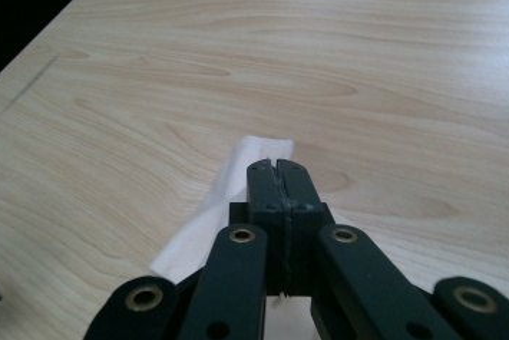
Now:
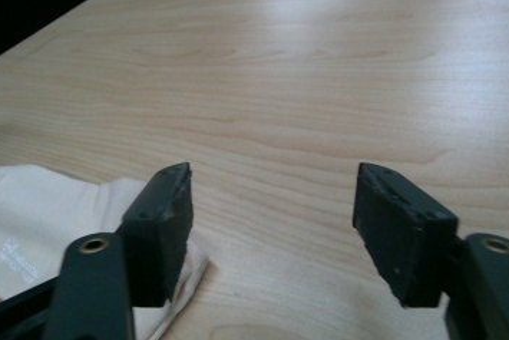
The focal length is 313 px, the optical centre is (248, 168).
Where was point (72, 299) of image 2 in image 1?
on the gripper
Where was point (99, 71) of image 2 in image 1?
[118, 167]
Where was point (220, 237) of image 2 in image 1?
out of view
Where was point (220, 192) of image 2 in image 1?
out of view
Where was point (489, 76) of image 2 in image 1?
out of view
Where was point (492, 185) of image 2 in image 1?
out of view
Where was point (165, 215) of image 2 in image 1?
on the gripper
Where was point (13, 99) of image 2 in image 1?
[2, 203]
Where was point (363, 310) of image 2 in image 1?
out of view
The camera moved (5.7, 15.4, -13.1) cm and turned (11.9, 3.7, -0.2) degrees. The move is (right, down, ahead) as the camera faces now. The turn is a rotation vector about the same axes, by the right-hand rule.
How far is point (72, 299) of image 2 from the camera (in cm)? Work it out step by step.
Match in image 1: it moves with the camera, so can't triangulate
Depth by eye ≈ 5.2 cm
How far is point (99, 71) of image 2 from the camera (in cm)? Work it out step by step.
Match in image 1: (118, 167)
Lens distortion: small
With the camera's turn undone = (118, 167) rotated by (-11.9, -3.7, 0.2) degrees = (90, 233)
Shift in y = 233 - 71 = 162 px
Pixels from centre = 233 - 168 = 65 px
Depth = (focal length · move down - pixels from centre · move ahead) / shift = (313 · 15.4 - 65 · (-13.1)) / 162 = (4820.2 - (-851.5)) / 162 = 5671.7 / 162 = 35.0 cm
